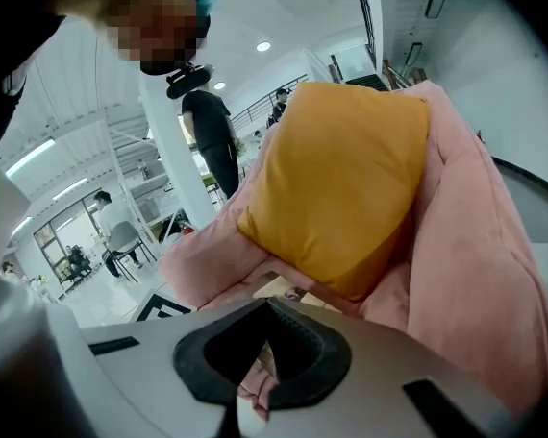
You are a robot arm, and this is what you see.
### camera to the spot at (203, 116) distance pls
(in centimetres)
113.0 centimetres.

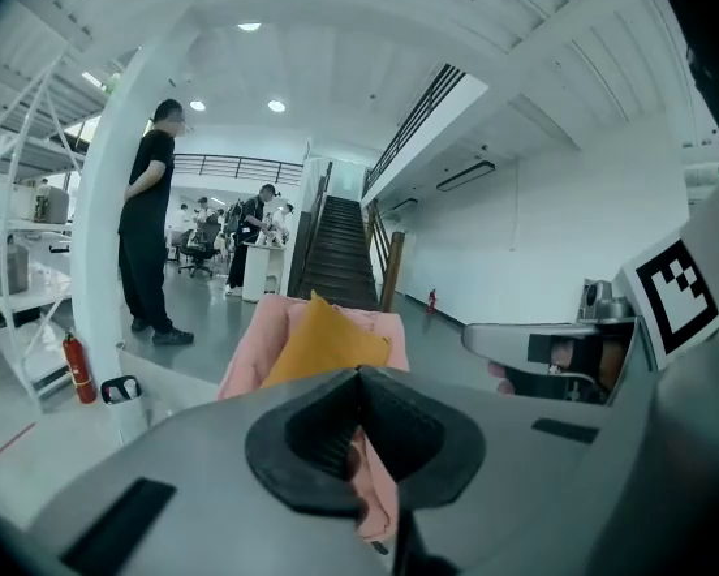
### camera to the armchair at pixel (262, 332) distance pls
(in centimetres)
69.8 centimetres.

